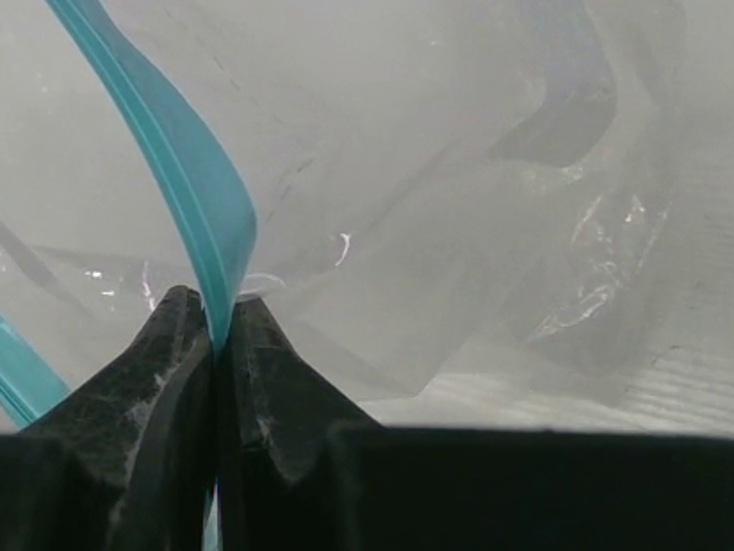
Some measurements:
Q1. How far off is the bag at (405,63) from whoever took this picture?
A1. around 15.2 inches

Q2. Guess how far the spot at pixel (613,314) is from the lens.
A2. around 12.8 inches

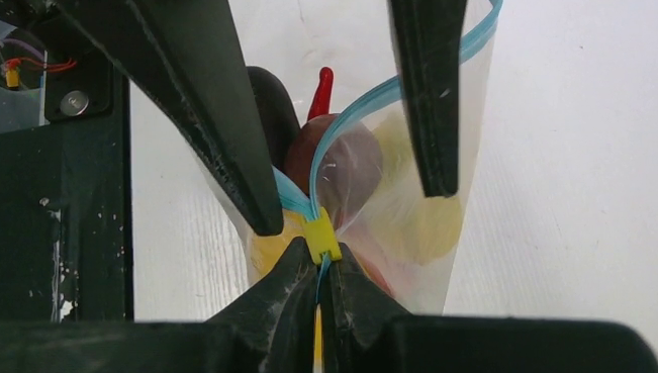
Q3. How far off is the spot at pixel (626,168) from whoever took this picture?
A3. around 15.5 inches

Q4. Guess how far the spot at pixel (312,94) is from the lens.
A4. around 17.4 inches

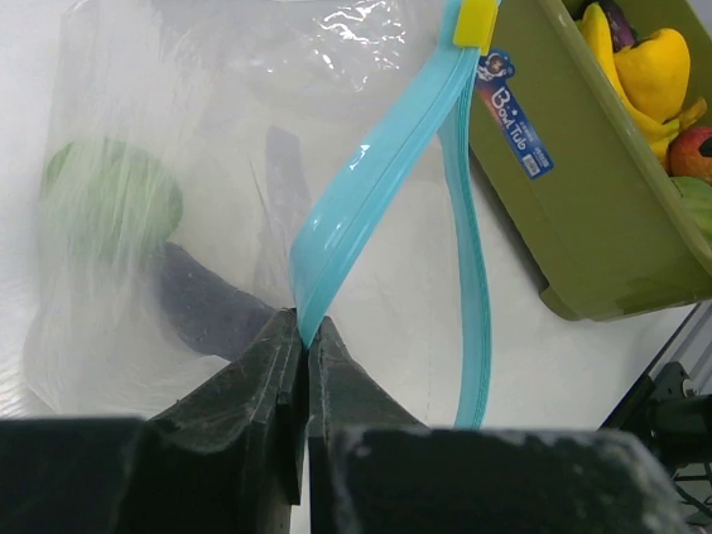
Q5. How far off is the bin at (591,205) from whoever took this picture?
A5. around 16.6 inches

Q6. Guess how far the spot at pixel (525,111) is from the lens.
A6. around 17.0 inches

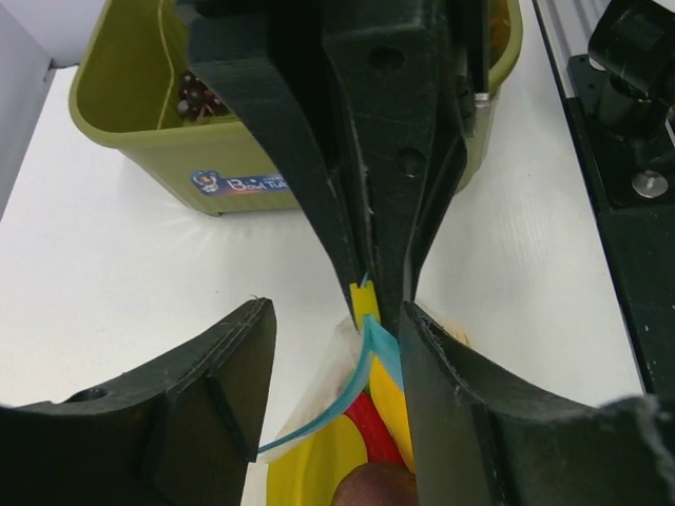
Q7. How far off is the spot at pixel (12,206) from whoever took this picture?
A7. around 23.4 inches

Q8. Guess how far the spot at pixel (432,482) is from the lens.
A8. around 3.3 inches

